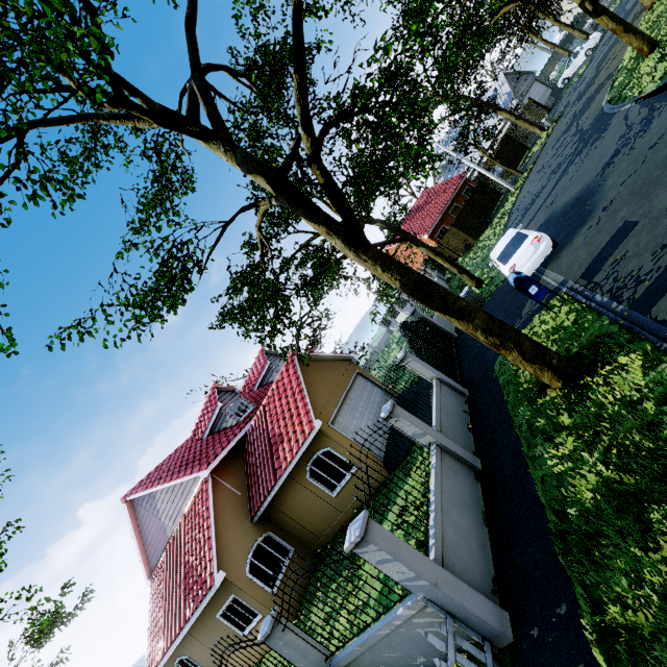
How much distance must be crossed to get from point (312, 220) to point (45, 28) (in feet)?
16.1

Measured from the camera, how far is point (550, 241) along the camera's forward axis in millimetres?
10883

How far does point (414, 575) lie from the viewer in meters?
4.54

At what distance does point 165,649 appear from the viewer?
14.6m

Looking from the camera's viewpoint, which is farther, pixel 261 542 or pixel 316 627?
pixel 261 542

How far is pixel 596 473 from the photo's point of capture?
4758mm

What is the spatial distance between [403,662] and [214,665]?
15.0 meters

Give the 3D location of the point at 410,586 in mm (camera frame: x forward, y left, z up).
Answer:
(4629, -1063, -3508)

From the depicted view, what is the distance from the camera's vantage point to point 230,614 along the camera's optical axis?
43.6ft

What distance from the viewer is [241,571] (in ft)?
42.7

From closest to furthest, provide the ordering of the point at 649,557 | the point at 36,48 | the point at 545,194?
the point at 649,557
the point at 36,48
the point at 545,194

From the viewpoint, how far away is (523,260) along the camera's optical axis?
11195 millimetres

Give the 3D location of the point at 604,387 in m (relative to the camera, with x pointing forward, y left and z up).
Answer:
(5.51, -4.49, -0.89)

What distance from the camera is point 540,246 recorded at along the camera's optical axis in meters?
10.9

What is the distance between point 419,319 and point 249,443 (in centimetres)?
1046

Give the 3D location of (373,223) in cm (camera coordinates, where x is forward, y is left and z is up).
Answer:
(1870, -225, 617)

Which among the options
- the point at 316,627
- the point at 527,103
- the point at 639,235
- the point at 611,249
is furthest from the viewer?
the point at 527,103

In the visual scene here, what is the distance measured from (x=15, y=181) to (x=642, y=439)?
35.6 feet

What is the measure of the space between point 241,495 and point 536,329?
14.0 m

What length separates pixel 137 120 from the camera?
785 centimetres

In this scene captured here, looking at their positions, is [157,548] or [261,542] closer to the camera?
[261,542]

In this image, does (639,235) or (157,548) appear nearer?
(639,235)

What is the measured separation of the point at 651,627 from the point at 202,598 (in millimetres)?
14139
